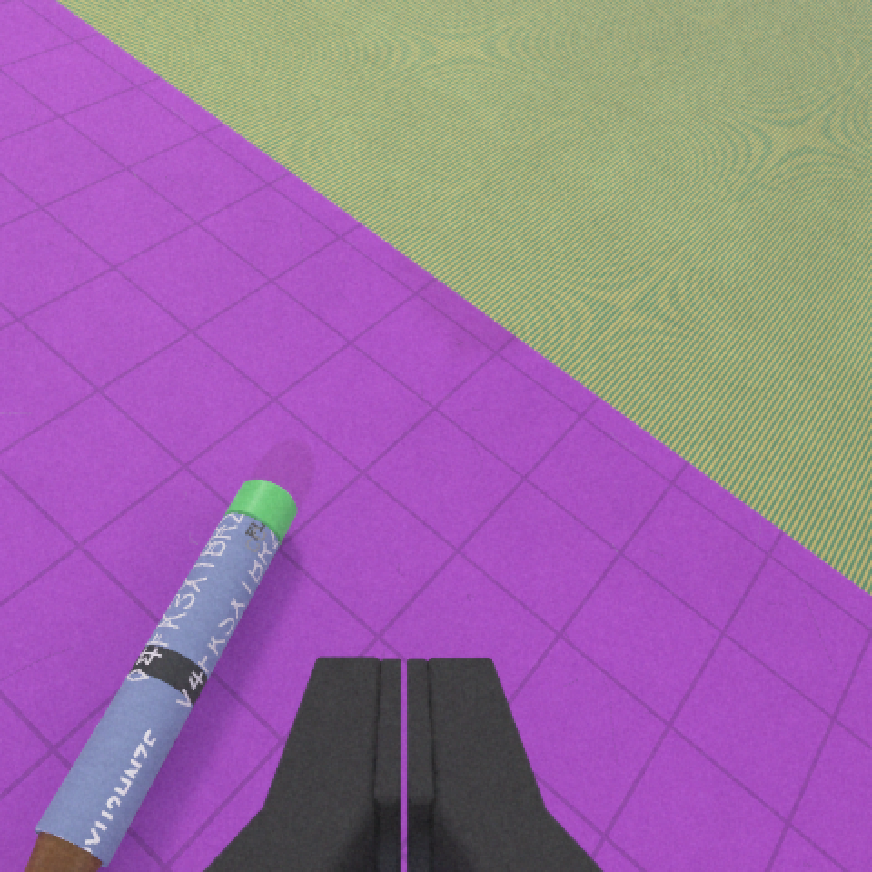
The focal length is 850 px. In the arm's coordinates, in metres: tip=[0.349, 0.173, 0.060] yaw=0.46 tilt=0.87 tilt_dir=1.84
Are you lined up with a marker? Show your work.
Marker: pixel (162, 687)
Going straight down, the gripper lands at: (304, 843)
Error right in the picture ~ -0.033 m
Error up in the picture ~ 0.025 m
Picture right, in the arm's axes = (cos(yaw), sin(yaw)) = (cos(0.46), sin(0.46)) = (0.896, 0.444)
Picture up, in the arm's axes = (-sin(yaw), cos(yaw)) = (-0.444, 0.896)
Move = error right * picture right + error up * picture up = -0.033 * (0.896, 0.444) + 0.025 * (-0.444, 0.896) = (-0.041, 0.008) m
Target = tip + move = (0.349, 0.173) + (-0.041, 0.008) = (0.308, 0.181) m
Distance to move = sqrt((-0.041)**2 + 0.008**2) = 0.042 m
Lined up (within 0.02 m)? 0.042 >= 0.02, so no
